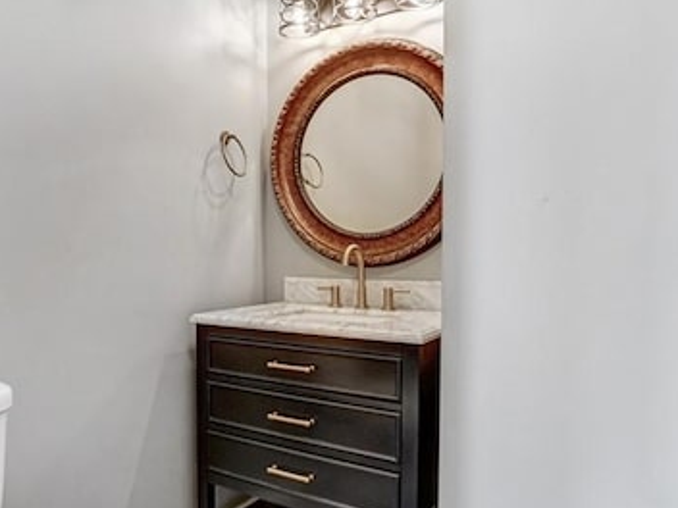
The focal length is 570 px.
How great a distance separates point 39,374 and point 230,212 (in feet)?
3.25

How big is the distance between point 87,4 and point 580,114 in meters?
1.39

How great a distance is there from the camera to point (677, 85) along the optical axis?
1.02 meters

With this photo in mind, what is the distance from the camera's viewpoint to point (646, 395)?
106 centimetres

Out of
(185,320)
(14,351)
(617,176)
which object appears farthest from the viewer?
(185,320)

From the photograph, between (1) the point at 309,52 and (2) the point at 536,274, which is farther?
(1) the point at 309,52

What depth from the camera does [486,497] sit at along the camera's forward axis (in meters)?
1.19

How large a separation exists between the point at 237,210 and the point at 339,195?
0.42m

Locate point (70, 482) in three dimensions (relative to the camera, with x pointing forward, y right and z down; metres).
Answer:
(1.57, -0.78, 0.66)

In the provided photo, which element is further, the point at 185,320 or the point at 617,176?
the point at 185,320

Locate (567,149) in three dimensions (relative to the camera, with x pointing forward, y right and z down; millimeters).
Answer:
(1097, 410, -193)

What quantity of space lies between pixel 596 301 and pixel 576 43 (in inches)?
18.5

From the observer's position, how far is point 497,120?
115cm

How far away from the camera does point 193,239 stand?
2.05 m

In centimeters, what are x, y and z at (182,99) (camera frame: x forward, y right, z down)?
(198, -57, -56)

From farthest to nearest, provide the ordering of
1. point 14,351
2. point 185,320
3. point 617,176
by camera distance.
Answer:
point 185,320, point 14,351, point 617,176

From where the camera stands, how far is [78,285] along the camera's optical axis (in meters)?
1.59

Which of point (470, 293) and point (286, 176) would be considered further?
point (286, 176)

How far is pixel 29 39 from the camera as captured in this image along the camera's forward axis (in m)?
1.45

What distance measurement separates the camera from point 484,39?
117 cm

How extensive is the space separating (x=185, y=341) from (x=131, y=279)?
1.17ft

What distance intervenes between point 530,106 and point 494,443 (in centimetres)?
66

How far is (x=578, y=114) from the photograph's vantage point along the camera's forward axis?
1089 millimetres
